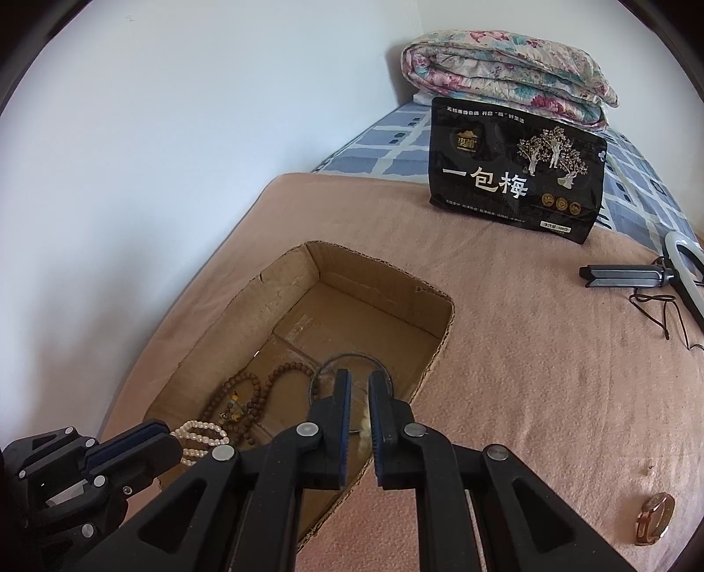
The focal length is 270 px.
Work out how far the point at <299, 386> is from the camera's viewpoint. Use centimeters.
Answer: 23.8 cm
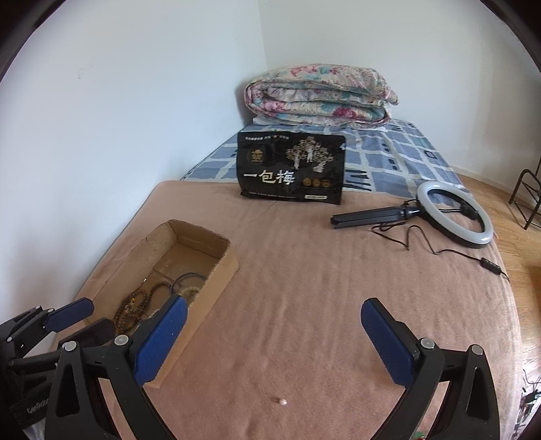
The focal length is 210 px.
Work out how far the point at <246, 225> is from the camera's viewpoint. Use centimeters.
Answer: 43.3 cm
